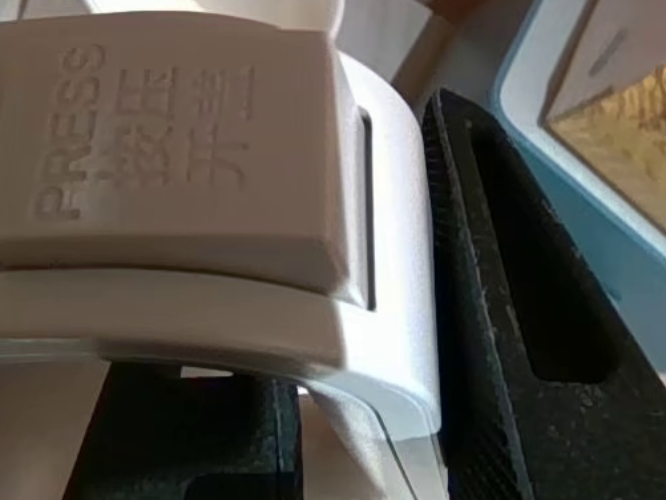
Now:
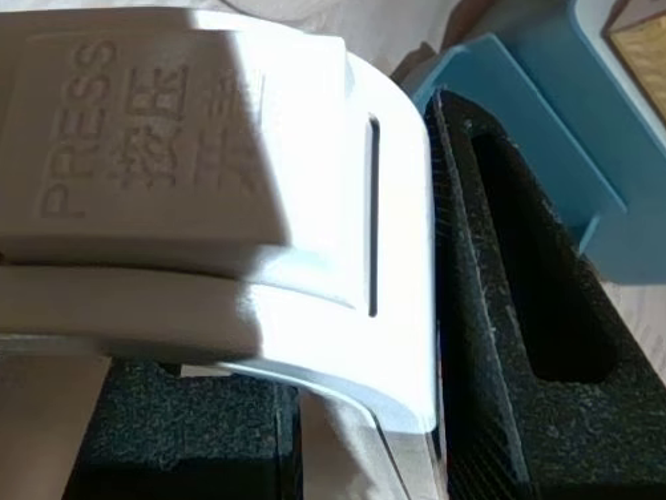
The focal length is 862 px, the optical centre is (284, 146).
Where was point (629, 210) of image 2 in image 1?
[621, 301]
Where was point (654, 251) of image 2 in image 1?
out of view
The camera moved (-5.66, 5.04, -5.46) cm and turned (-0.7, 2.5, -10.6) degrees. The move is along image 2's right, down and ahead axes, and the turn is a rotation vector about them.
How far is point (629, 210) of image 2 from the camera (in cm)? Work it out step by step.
Match in image 1: (621, 301)
Lens distortion: small
With the camera's turn undone = (621, 301) rotated by (0.7, -2.5, 10.6) degrees = (545, 343)
Parallax in y = 343 − 210 = 133 px
Pixels from centre = 343 − 146 = 197 px
Depth = (focal length × move down − pixels from centre × move ahead) / parallax = (862 × 5.04 − 197 × (-5.46)) / 133 = (4344.48 − (-1075.62)) / 133 = 5420.1 / 133 = 40.8 cm
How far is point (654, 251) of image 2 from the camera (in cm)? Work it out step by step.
Match in image 1: out of view, so can't triangulate
Depth by eye ≈ 41.8 cm
